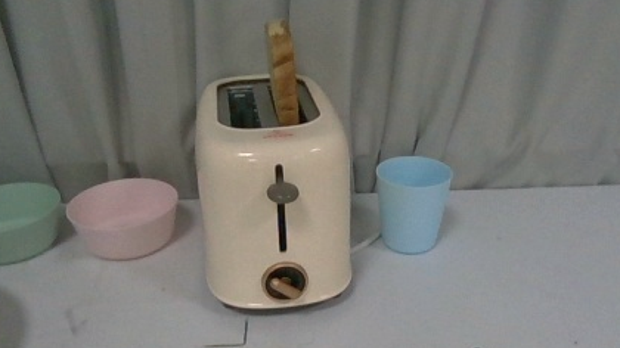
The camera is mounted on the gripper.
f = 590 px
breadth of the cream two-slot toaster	12.5 cm.
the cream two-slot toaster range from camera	46.1 cm.
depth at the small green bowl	67.6 cm.
